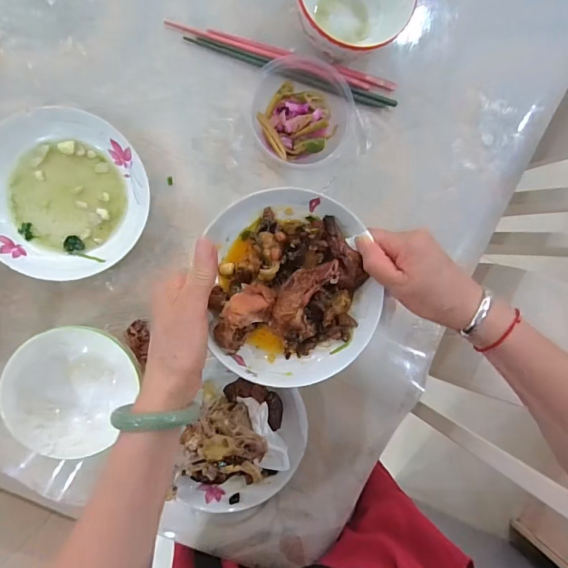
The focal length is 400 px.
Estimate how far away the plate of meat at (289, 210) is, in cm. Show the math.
Edge pixels: (291, 187), (291, 388)
Physical span ≈ 17.2 cm
Apparent span = 388 - 187 = 201 px
Depth = focal length · physical span / apparent span = 400 · 17.2 / 201 = 34.2 cm
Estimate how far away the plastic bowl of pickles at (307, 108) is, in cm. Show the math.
Edge pixels: (301, 55), (301, 166)
Physical span ≈ 12.3 cm
Apparent span = 166 - 55 = 111 px
Depth = focal length · physical span / apparent span = 400 · 12.3 / 111 = 44.3 cm
